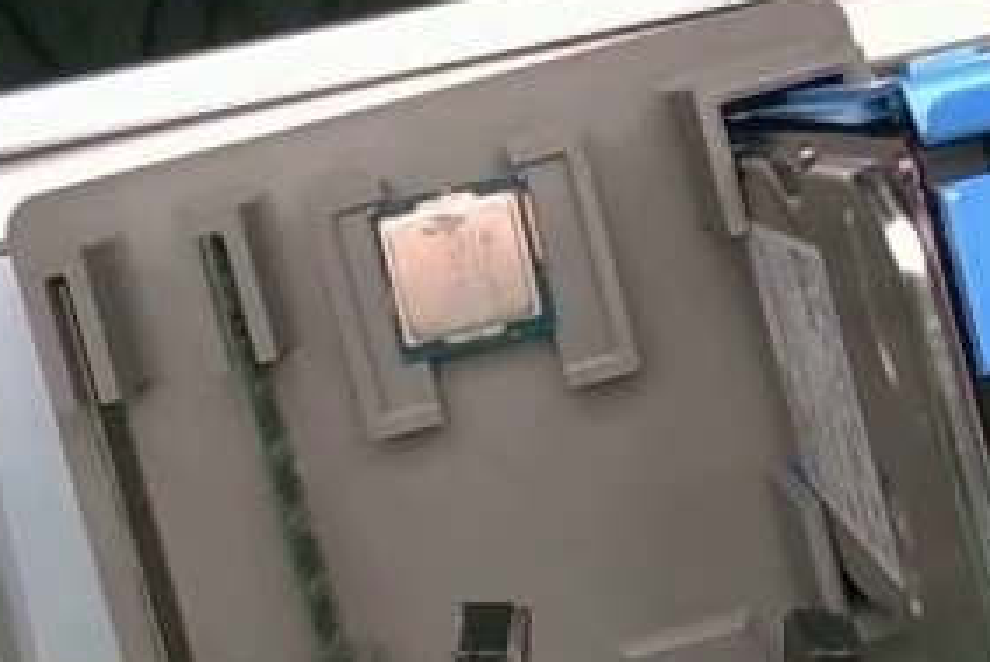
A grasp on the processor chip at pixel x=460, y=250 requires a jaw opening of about 3.5 centimetres.
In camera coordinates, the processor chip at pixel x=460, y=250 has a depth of 31.9 centimetres.
